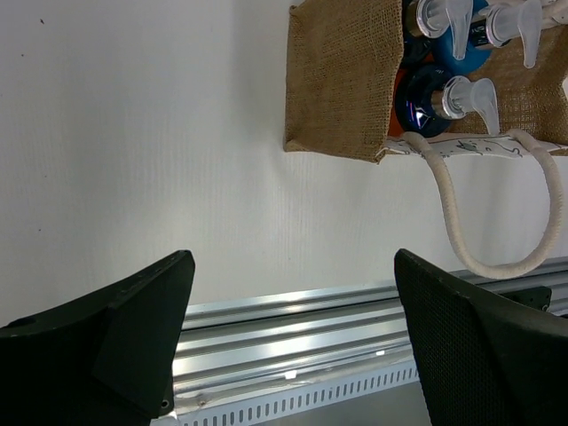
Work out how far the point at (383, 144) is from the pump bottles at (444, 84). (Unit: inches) 2.7 in.
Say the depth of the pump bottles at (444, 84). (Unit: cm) 23.5 cm.
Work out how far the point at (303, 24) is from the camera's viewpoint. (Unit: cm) 32.3 cm.
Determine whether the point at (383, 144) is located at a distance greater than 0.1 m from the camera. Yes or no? Yes.
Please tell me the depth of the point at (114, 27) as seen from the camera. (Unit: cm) 28.7 cm.
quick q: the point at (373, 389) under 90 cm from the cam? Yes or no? Yes.
